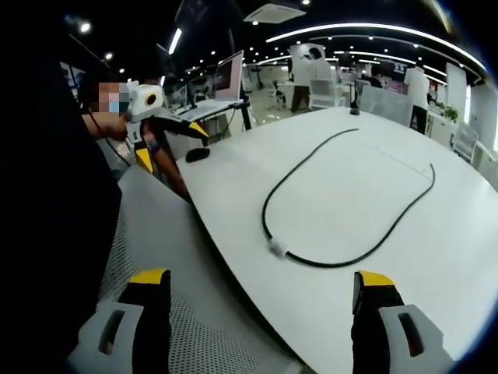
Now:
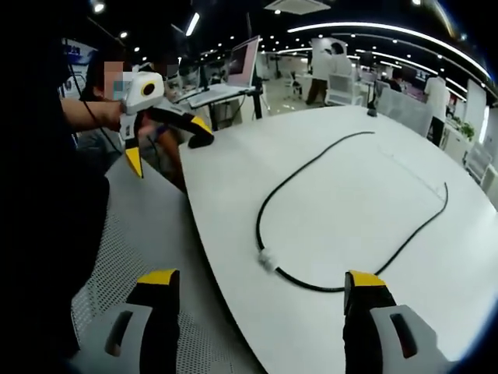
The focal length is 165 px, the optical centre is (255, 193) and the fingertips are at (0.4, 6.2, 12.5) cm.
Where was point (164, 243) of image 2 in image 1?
[177, 245]
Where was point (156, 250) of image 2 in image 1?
[171, 251]
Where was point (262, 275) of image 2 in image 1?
[274, 260]
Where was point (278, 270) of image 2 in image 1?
[289, 254]
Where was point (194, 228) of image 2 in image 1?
[204, 230]
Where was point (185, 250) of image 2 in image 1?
[196, 251]
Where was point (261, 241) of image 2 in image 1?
[268, 232]
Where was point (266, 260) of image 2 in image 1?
[276, 246]
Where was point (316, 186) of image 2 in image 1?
[311, 181]
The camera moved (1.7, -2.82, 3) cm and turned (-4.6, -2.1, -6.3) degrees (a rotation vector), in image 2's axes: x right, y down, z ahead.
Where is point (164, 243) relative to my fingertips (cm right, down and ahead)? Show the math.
Match in image 1: (177, 245)
Lens distortion: too large to triangulate
Estimated depth ≈ 22.9 cm
Right of the camera ≈ -14.8 cm
Down from the camera ≈ 8.1 cm
From the fingertips = (right, down, depth) - fingertips = (-14.8, 8.1, 22.9) - (0.4, 6.2, 12.5) = (-15.2, 1.9, 10.4) cm
Between the fingers? no
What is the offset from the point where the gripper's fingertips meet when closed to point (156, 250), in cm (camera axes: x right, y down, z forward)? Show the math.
Match in image 1: (171, 251)
Lens distortion: too large to triangulate
Estimated depth ≈ 20.6 cm
Right of the camera ≈ -14.9 cm
Down from the camera ≈ 8.6 cm
From the fingertips = (right, down, depth) - fingertips = (-14.9, 8.6, 20.6) - (0.4, 6.2, 12.5) = (-15.3, 2.4, 8.1) cm
Between the fingers? no
